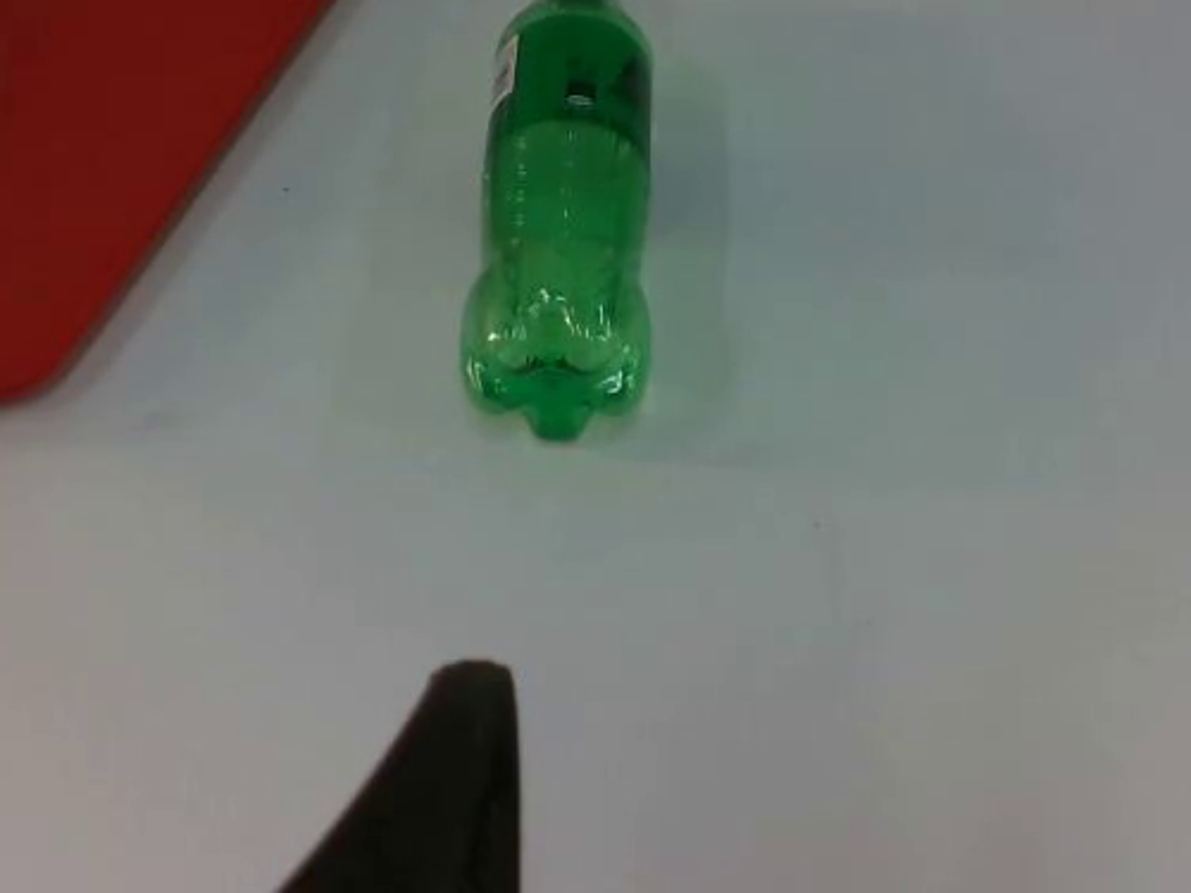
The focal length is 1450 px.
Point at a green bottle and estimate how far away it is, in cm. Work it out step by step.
Position in the image: (553, 327)
Opposite edges: (484, 182), (649, 182)
Apparent span = 649 - 484 = 165 px
True span ≈ 5.6 cm
Distance from the camera = focal length * true span / apparent span = 1450 * 5.6 / 165 = 49.2 cm
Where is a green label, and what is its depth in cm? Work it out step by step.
Position in the image: (575, 65)
Opposite edges: (499, 69), (648, 88)
Apparent span = sqrt((648 - 499)^2 + (88 - 69)^2) = 150 px
True span ≈ 5.4 cm
Distance from the camera = focal length * true span / apparent span = 1450 * 5.4 / 150 = 52.2 cm
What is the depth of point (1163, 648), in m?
0.432
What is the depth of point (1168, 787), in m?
0.404
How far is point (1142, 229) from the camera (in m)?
0.545
